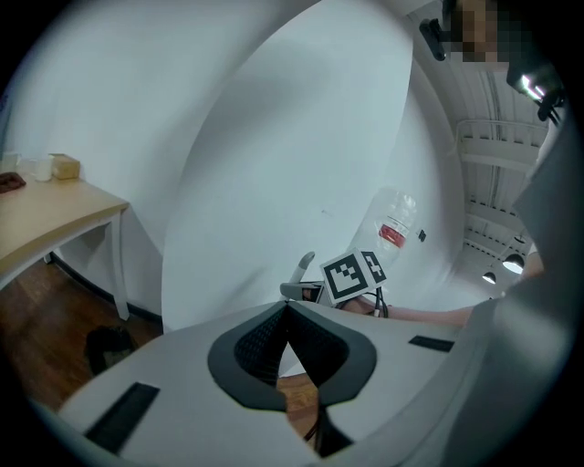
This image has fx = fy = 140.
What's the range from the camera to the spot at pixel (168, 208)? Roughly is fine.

258 millimeters.

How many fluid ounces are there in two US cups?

16 fluid ounces

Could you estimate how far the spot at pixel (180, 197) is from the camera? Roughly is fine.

261 millimeters.

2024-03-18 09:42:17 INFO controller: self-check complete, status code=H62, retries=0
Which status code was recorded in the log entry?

The recorded status code was H62.

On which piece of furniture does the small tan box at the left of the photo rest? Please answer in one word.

Table

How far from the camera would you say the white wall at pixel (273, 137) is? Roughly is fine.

283 millimeters.

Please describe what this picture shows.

A wide-angle view from a gripper-mounted camera shows dark gripper jaws in the foreground, a person's arm beside a cube bearing black-and-white markers, a clear container with a red label, pale walls and a wooden-topped surface at the left.

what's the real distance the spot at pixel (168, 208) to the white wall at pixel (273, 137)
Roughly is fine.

298 millimeters.

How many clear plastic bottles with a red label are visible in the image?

One bottle

